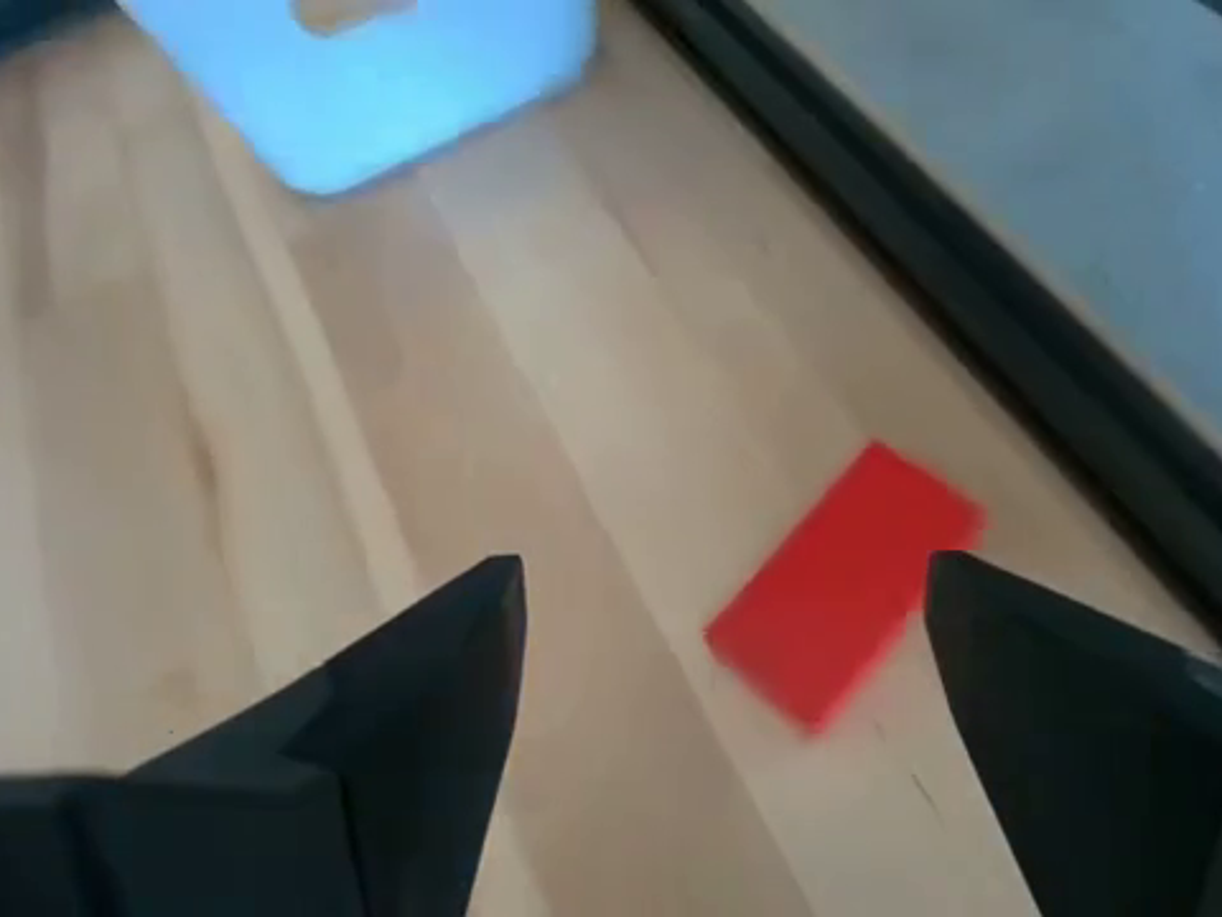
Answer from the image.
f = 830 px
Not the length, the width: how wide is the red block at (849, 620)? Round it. 3 cm
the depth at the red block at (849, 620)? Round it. 18 cm
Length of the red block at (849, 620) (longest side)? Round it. 6 cm
